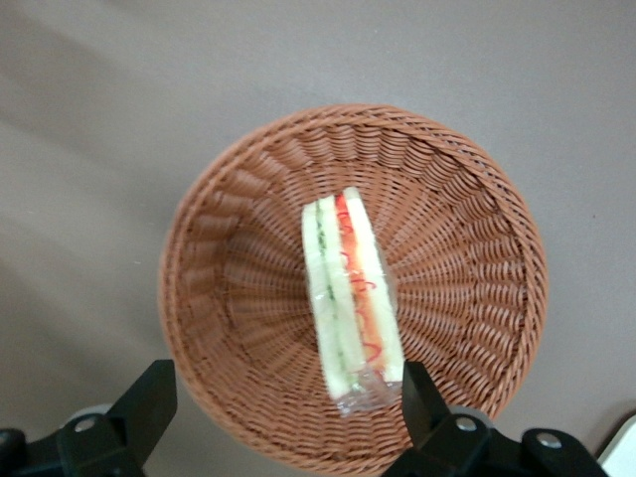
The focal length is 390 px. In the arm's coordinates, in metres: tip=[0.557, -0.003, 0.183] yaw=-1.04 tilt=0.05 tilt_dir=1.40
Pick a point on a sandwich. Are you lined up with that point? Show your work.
Sandwich: pixel (351, 290)
Going straight down, the gripper lands at: (306, 304)
Offset right in the picture ≈ 0.029 m
Offset up in the picture ≈ 0.011 m
Picture right, in the arm's axes = (cos(yaw), sin(yaw)) = (cos(-1.04), sin(-1.04)) = (0.506, -0.862)
Picture up, in the arm's axes = (-sin(yaw), cos(yaw)) = (0.862, 0.506)
Move = offset right × picture right + offset up × picture up = 0.029 × (0.506, -0.862) + 0.011 × (0.862, 0.506) = (0.024, -0.019) m
New position = tip + move = (0.557, -0.003) + (0.024, -0.019) = (0.581, -0.022) m
Length of the move = √(0.024² + (-0.019)²) = 0.031 m
Lined up (within 0.02 m)? 0.031 ≥ 0.02, so no
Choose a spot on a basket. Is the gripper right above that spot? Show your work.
Basket: pixel (248, 190)
Going straight down, the gripper lands at: (306, 304)
Offset right in the picture ≈ -0.049 m
Offset up in the picture ≈ 0.075 m
Picture right, in the arm's axes = (cos(yaw), sin(yaw)) = (cos(-1.04), sin(-1.04)) = (0.506, -0.862)
Picture up, in the arm's axes = (-sin(yaw), cos(yaw)) = (0.862, 0.506)
Move = offset right × picture right + offset up × picture up = -0.049 × (0.506, -0.862) + 0.075 × (0.862, 0.506) = (0.040, 0.080) m
New position = tip + move = (0.557, -0.003) + (0.040, 0.080) = (0.597, 0.077) m
Length of the move = √(0.040² + 0.080²) = 0.089 m
Lined up (within 0.02 m)? 0.089 ≥ 0.02, so no
